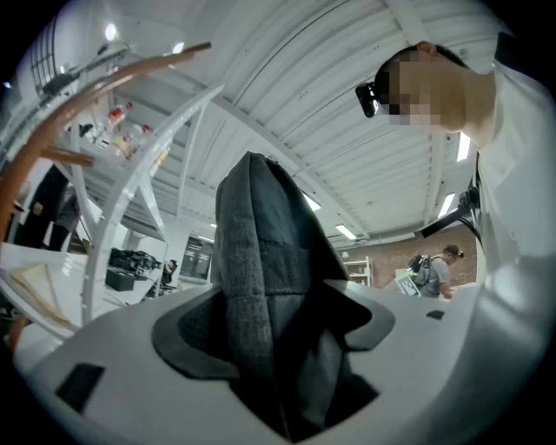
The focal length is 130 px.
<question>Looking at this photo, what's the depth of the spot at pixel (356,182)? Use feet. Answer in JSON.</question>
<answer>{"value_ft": 6.6}</answer>
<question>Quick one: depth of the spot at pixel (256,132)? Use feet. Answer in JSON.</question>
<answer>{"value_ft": 4.4}</answer>
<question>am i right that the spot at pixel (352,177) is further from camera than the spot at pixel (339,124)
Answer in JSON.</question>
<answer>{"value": true}</answer>
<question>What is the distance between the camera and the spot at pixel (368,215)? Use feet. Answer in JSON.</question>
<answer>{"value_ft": 9.4}</answer>
